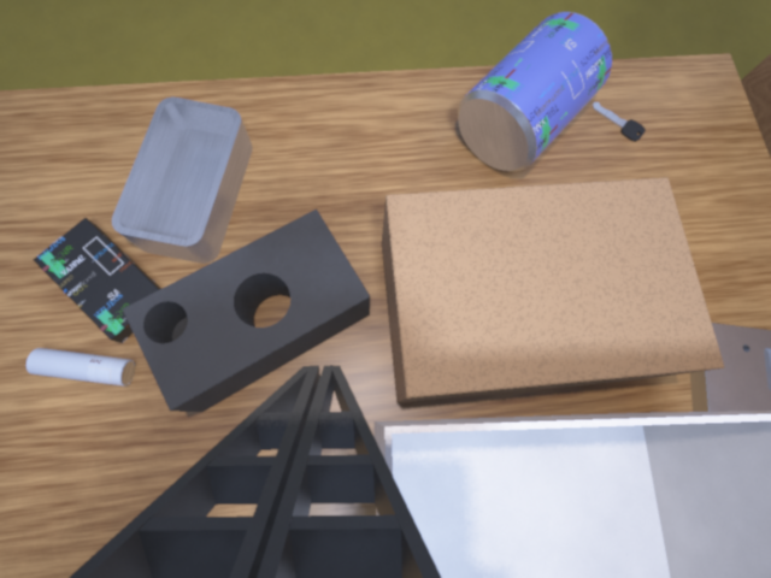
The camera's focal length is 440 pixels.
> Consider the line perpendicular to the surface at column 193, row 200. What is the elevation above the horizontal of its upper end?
90 deg
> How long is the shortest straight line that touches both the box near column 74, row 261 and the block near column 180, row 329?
1.1 cm
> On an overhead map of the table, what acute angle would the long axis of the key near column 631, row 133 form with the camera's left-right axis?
39 deg
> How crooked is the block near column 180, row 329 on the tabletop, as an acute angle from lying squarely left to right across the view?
31 deg
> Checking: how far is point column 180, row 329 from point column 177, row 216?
9.4 cm
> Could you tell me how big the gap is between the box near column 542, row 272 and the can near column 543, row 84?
4.4 cm
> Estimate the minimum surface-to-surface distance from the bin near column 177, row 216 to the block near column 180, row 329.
2.8 cm
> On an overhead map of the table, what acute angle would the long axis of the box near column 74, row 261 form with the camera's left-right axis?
42 deg
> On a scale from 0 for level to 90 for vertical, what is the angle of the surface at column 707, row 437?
90 deg
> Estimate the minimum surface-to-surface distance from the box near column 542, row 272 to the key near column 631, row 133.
9.3 cm
